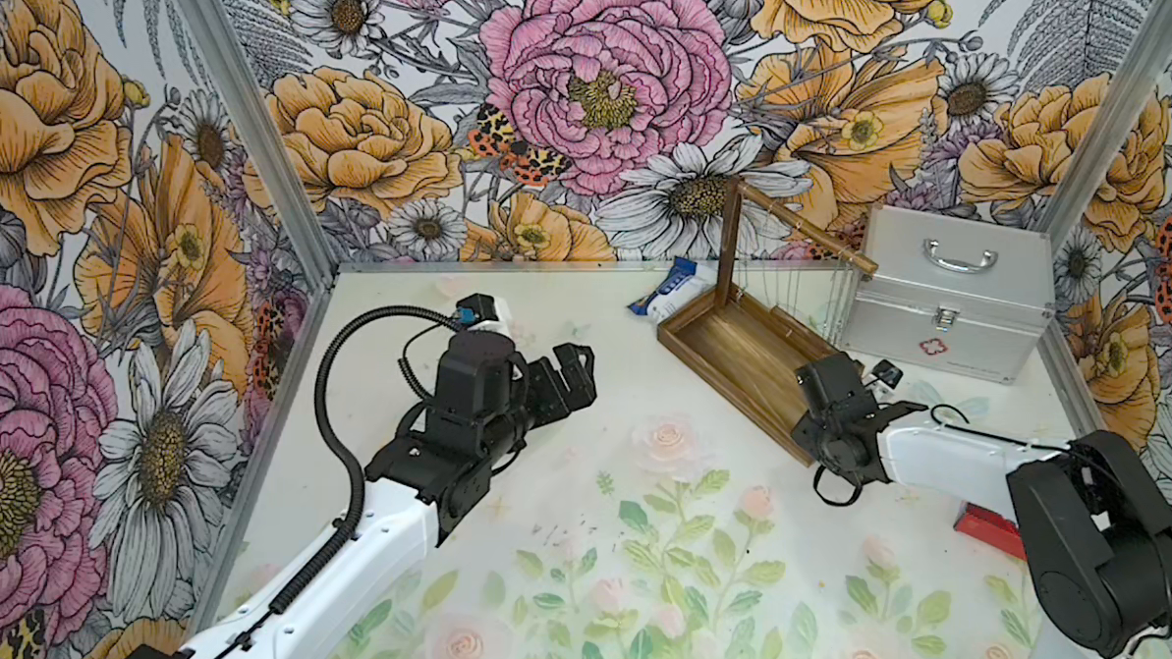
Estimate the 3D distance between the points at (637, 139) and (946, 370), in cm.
56.4
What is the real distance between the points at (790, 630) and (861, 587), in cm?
10.3
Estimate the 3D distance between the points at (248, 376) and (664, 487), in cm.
61.2
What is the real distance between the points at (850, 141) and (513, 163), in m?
0.501
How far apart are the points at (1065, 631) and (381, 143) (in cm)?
101.9
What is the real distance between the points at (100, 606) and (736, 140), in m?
0.951
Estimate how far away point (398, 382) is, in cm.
72.8
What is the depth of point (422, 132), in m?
1.087
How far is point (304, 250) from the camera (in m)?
1.217
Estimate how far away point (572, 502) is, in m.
0.974
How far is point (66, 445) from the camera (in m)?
0.726
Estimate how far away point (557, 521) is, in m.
0.956
